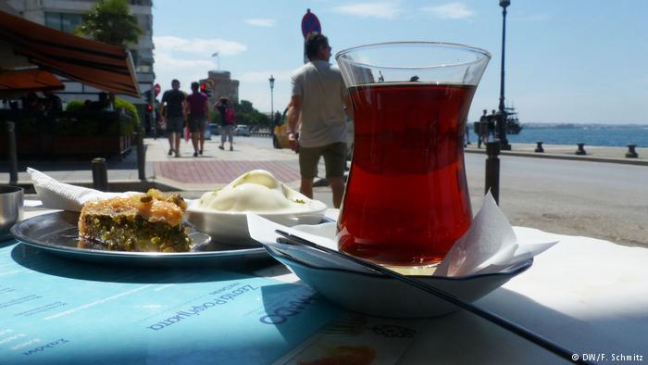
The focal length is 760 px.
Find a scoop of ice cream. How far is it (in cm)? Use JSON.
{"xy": [255, 195], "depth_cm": 48.2}
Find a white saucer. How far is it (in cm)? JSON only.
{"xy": [378, 286], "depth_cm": 33.3}
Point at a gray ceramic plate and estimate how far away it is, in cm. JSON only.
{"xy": [67, 239], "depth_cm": 47.2}
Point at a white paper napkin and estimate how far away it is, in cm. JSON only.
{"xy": [461, 257], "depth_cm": 36.0}
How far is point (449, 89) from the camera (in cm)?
41.2
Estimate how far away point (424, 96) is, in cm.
41.1
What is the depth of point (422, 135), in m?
0.412
